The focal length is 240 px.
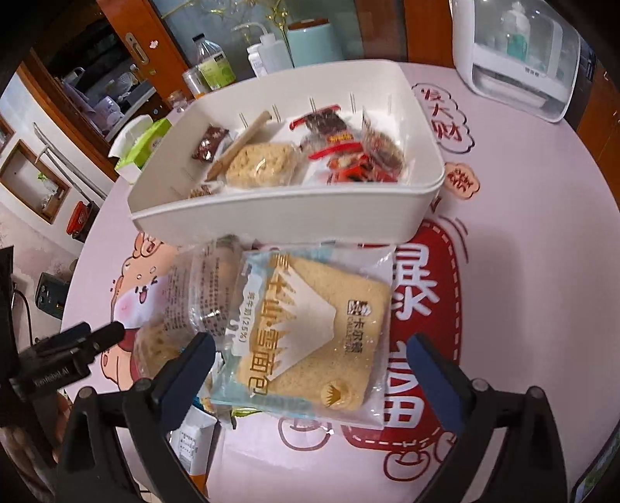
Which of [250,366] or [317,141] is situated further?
[317,141]

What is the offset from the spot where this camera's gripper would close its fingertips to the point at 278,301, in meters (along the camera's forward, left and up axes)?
(0.036, 0.024, 0.012)

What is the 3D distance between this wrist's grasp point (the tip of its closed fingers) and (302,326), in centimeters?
3.1

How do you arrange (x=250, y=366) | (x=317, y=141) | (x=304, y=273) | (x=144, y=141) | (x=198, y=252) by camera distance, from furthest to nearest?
(x=144, y=141)
(x=317, y=141)
(x=198, y=252)
(x=304, y=273)
(x=250, y=366)

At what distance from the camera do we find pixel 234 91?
273mm

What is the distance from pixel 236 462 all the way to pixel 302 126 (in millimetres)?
419

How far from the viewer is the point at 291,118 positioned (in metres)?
0.316

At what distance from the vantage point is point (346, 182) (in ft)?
0.562

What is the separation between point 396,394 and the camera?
156 millimetres

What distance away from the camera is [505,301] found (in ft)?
0.519

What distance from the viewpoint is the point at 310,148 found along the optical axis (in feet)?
0.796

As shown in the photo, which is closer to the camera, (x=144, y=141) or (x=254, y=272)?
(x=254, y=272)

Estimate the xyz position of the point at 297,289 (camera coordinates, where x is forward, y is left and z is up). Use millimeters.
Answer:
(169, 10, -17)

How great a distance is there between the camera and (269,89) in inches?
10.69

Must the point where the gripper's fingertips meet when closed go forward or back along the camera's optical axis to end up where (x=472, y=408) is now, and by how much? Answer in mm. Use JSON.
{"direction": "back", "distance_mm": 75}

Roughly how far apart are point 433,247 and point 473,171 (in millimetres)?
127

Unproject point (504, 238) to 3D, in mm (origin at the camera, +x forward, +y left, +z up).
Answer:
(179, -196, 28)

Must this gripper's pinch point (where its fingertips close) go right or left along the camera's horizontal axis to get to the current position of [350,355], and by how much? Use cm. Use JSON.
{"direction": "right", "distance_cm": 2.6}

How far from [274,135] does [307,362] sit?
1.010 ft

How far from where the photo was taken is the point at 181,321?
173 mm

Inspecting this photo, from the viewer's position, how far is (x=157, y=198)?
0.248 metres

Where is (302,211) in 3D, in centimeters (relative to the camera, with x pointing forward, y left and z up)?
(16.5, 0.6, 3.9)

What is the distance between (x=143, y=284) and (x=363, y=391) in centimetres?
29.6

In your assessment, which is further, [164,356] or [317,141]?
[317,141]

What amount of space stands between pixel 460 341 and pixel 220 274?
0.677 feet

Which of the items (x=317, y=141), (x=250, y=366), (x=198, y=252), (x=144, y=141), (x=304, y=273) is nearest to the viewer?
(x=250, y=366)

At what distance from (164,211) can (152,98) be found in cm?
162.6
